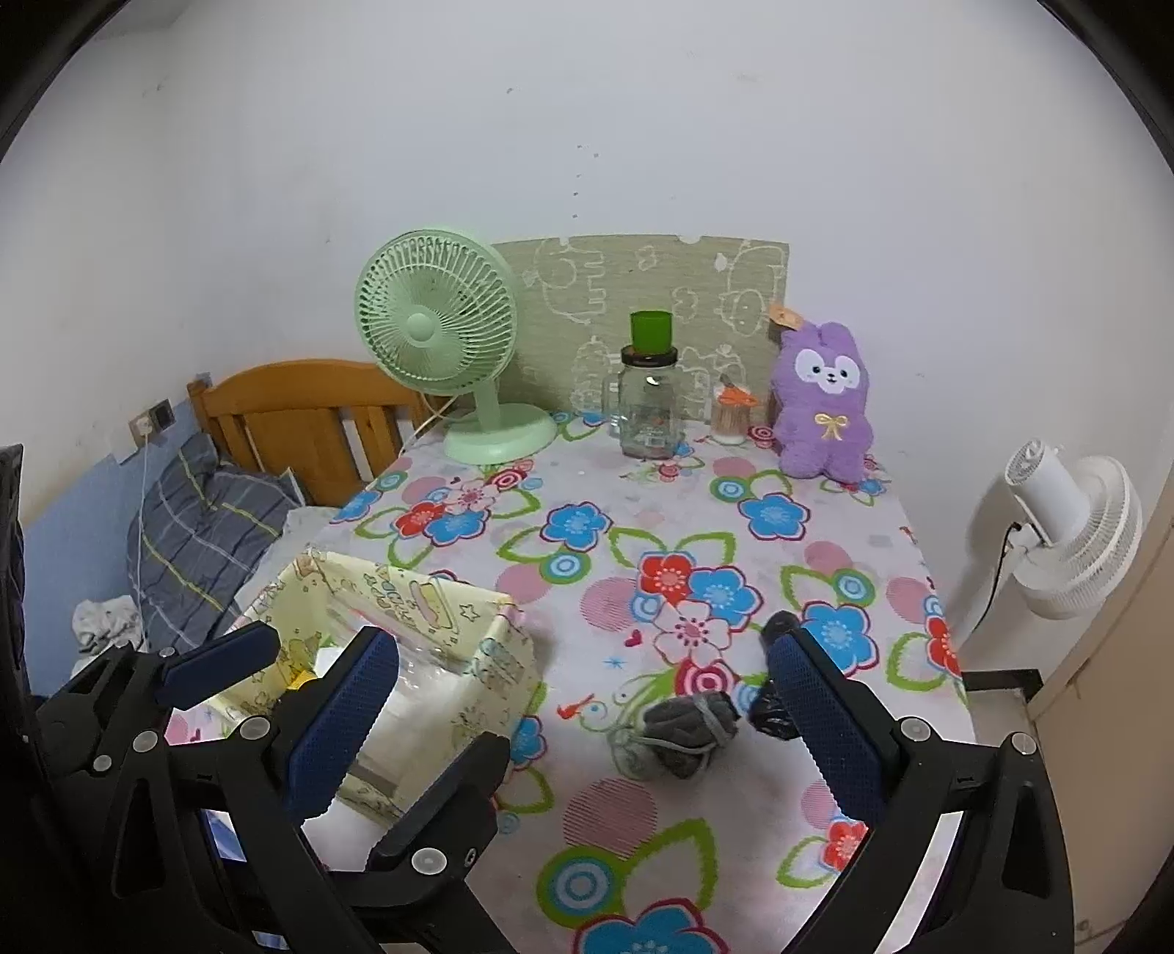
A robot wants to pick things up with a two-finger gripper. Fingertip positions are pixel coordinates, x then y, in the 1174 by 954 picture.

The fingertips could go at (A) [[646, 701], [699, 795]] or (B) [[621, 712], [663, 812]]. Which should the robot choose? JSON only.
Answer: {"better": "A", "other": "slips"}

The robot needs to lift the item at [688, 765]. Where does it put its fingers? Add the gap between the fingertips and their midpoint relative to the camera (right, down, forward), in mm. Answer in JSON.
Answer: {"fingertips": [[627, 721], [749, 745]], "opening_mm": 86, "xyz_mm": [71, 157, 272]}

